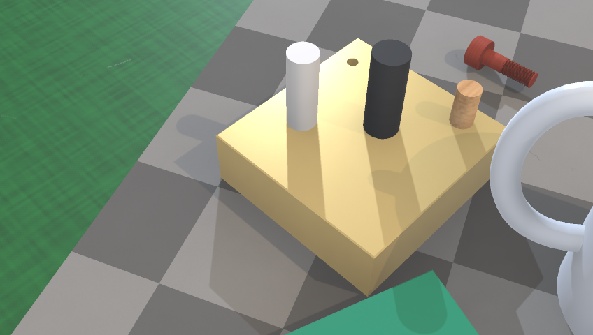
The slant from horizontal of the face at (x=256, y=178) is 90°.
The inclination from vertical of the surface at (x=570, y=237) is 49°.
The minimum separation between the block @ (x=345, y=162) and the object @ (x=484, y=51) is 4 cm.
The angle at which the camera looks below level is 50°.
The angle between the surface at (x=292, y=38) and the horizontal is 0°.
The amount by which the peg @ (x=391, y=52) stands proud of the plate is 4 cm.
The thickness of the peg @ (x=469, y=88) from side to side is 1 cm.
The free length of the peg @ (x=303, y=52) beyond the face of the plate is 3 cm.
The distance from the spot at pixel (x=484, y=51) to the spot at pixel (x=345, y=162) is 11 cm.
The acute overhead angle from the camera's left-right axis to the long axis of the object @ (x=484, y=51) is 42°.
